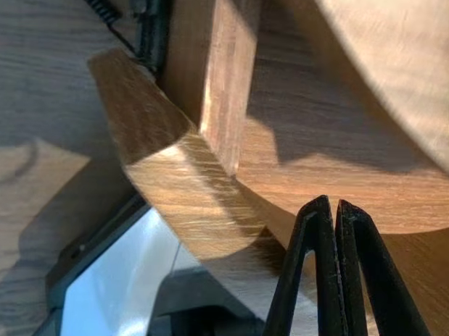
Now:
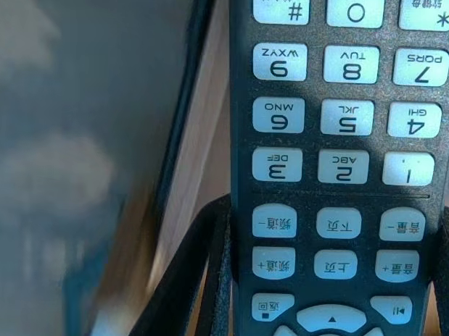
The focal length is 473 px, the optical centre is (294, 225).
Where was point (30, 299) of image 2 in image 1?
out of view
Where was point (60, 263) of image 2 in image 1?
out of view
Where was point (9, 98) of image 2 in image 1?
out of view
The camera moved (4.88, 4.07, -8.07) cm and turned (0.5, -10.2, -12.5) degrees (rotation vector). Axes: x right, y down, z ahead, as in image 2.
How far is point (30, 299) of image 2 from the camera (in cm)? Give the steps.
Same point in image 1: out of view, so can't triangulate
Depth by eye ≈ 87.7 cm
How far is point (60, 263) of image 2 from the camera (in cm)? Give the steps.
Same point in image 1: out of view, so can't triangulate
Depth by eye ≈ 85.6 cm
